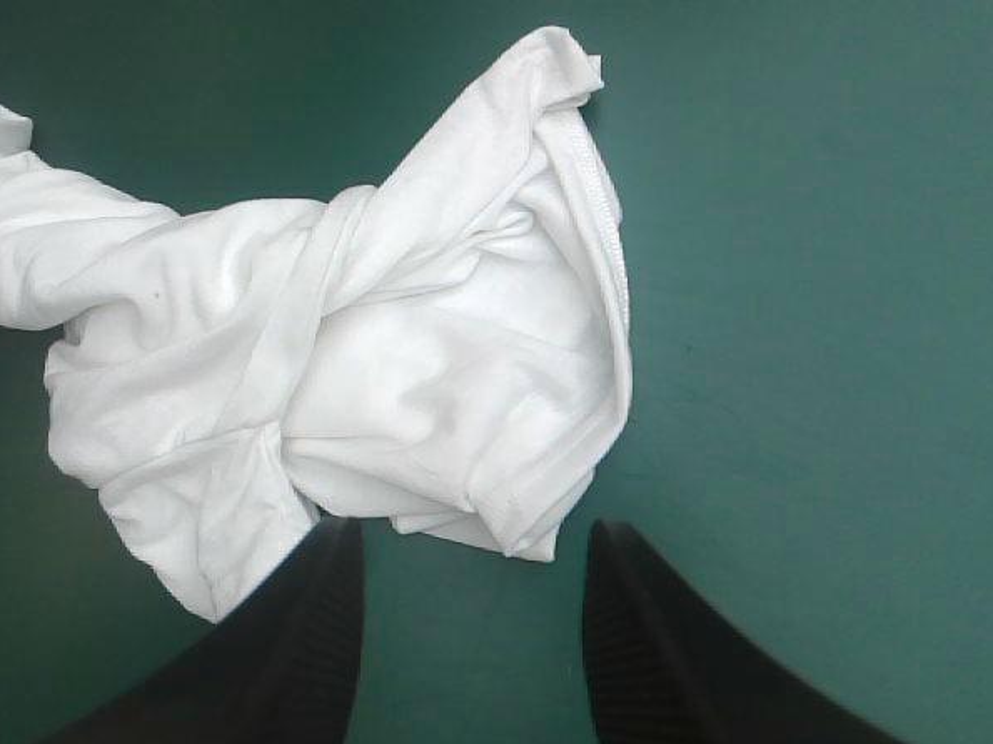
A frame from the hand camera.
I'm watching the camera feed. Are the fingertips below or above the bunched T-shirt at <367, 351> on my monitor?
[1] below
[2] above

1

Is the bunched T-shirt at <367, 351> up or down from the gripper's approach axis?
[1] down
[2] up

1

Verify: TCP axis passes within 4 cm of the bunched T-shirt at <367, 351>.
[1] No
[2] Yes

1

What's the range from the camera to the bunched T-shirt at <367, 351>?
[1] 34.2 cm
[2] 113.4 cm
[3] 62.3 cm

1

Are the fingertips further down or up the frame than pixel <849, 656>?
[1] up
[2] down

1

